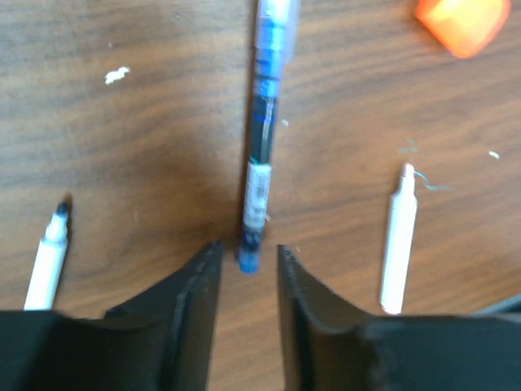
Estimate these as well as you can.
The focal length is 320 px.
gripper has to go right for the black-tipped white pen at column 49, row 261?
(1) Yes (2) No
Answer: 2
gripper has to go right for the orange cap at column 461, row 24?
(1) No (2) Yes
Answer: 2
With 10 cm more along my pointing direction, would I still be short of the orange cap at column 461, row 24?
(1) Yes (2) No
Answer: 2
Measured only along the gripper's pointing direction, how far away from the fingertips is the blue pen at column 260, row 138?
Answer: 23 mm.
